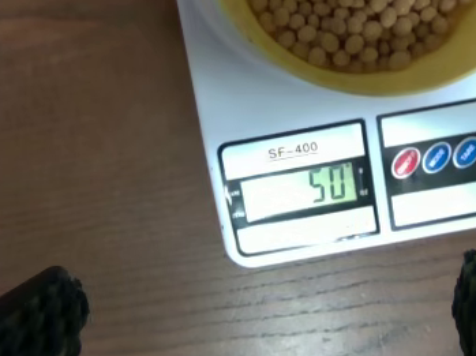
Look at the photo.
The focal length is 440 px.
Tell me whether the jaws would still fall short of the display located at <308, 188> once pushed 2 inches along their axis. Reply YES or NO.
YES
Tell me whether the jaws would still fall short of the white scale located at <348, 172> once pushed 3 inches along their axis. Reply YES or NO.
YES
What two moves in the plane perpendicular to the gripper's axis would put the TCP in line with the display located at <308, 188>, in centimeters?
right: 1.9 centimeters; down: 4.0 centimeters
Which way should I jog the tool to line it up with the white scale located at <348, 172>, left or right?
right
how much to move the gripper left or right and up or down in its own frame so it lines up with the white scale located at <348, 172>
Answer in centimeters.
right: 3.7 centimeters; down: 3.3 centimeters
